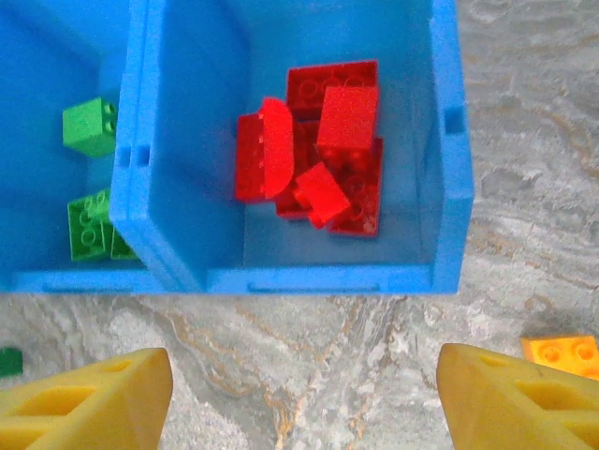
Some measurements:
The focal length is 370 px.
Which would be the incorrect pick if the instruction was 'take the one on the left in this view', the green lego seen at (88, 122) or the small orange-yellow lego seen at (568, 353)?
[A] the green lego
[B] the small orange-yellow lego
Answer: B
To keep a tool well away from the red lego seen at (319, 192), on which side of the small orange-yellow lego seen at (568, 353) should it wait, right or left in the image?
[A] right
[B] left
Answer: A
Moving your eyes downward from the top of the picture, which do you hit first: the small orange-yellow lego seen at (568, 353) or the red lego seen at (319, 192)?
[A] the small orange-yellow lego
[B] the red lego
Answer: B
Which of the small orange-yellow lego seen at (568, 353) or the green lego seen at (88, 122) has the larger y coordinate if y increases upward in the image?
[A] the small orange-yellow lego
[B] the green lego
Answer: B
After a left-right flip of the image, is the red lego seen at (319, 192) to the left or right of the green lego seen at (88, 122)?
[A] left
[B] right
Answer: A
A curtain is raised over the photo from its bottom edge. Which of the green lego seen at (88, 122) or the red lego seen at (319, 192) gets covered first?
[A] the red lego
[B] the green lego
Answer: A
